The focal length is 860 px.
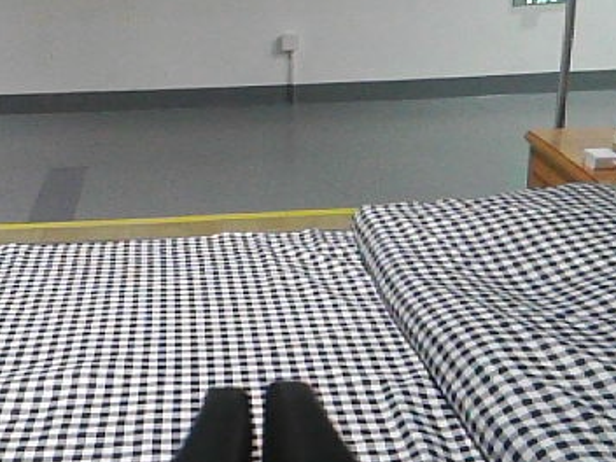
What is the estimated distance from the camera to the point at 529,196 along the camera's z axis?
143.7 centimetres

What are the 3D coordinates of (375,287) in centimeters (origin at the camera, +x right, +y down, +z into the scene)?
(10.0, 8.5, 129.5)

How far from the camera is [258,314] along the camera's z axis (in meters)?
1.215

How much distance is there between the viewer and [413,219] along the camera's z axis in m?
1.396

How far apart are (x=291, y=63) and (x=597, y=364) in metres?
4.016

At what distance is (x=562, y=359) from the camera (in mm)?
952

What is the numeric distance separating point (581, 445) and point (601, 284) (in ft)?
1.238

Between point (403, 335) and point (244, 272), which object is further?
point (244, 272)

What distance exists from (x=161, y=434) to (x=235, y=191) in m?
2.488

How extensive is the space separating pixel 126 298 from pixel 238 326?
0.197 metres

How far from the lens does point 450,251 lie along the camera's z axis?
1.279m

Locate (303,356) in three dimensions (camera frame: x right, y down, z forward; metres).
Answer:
(-0.006, 0.160, 1.104)

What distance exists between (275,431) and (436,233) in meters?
1.248

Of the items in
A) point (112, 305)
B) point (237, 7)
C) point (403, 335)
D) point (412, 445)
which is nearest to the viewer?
point (412, 445)

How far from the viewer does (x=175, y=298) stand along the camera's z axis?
4.160 feet

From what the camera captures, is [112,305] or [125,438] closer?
[125,438]

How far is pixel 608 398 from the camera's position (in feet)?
2.876

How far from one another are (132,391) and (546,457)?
48.0 cm

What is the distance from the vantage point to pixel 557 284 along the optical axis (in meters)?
1.156

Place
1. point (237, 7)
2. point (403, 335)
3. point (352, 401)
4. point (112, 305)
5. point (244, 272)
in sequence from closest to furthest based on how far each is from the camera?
point (352, 401), point (403, 335), point (112, 305), point (244, 272), point (237, 7)

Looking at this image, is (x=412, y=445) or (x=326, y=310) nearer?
(x=412, y=445)

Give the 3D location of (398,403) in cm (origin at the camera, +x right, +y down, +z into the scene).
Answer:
(10.2, 19.6, 99.4)

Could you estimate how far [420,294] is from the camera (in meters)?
1.159
